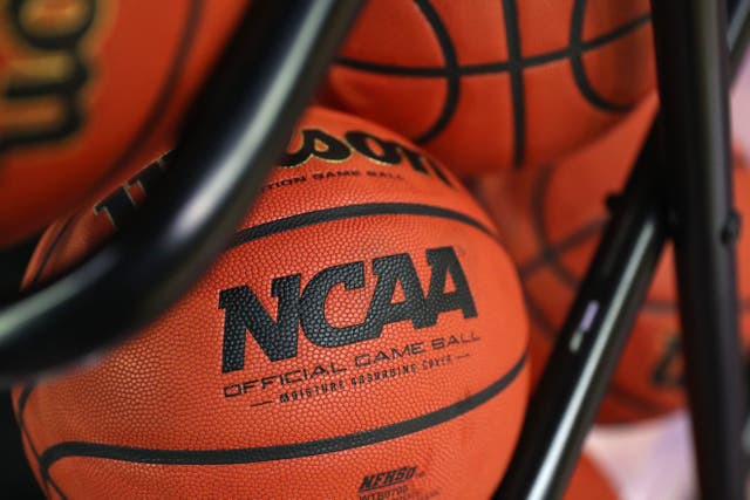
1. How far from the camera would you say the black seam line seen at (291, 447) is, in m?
0.606 m
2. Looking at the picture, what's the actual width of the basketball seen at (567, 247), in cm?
19.7 cm
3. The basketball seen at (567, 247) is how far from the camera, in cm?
92.3 cm
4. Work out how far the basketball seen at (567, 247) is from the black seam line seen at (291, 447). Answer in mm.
375 mm
